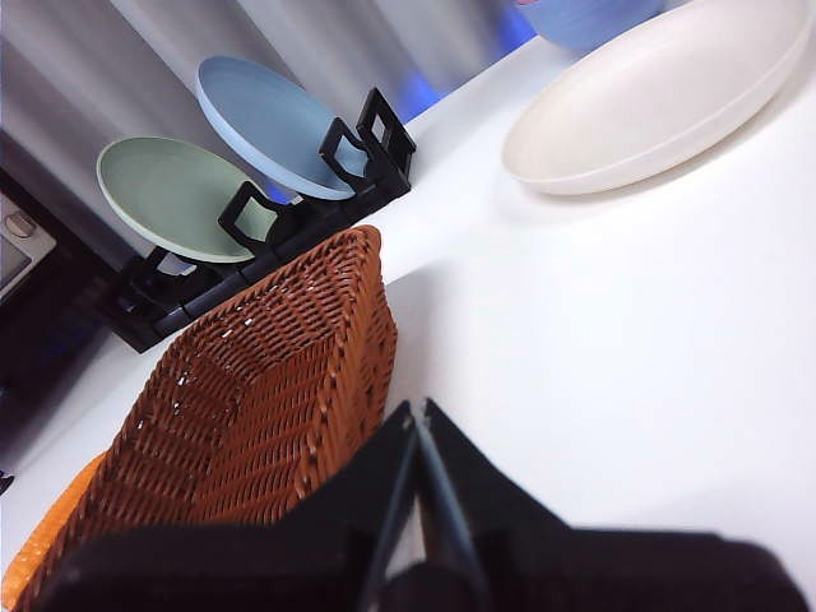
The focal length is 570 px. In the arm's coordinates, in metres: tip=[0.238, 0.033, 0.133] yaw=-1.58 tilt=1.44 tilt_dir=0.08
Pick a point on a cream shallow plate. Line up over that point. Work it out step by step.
Cream shallow plate: at (652, 94)
Where the gripper would land: below the picture
Gap right in the picture: about 0.148 m
Gap up in the picture: about 0.351 m
Picture right, in the arm's axes = (cos(yaw), sin(yaw)) = (cos(-1.58), sin(-1.58)) = (-0.009, -1.000)
Picture up, in the arm's axes = (-sin(yaw), cos(yaw)) = (1.000, -0.009)
Move = gap right * picture right + gap up * picture up = 0.148 * (-0.009, -1.000) + 0.351 * (1.000, -0.009) = (0.350, -0.151) m
Target = tip + move = (0.238, 0.033) + (0.350, -0.151) = (0.588, -0.118) m
Length of the move = sqrt(0.350^2 + (-0.151)^2) = 0.381 m
Lined up before the move (within 0.02 m)? 0.381 >= 0.02, so no
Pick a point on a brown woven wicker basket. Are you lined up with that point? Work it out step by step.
Brown woven wicker basket: at (255, 397)
Where the gripper would land: below the picture
Gap right in the picture: about -0.196 m
Gap up in the picture: about 0.234 m
Picture right, in the arm's axes = (cos(yaw), sin(yaw)) = (cos(-1.58), sin(-1.58)) = (-0.009, -1.000)
Picture up, in the arm's axes = (-sin(yaw), cos(yaw)) = (1.000, -0.009)
Move = gap right * picture right + gap up * picture up = -0.196 * (-0.009, -1.000) + 0.234 * (1.000, -0.009) = (0.236, 0.194) m
Target = tip + move = (0.238, 0.033) + (0.236, 0.194) = (0.474, 0.227) m
Length of the move = sqrt(0.236^2 + 0.194^2) = 0.306 m
Lined up (within 0.02 m)? 0.306 >= 0.02, so no
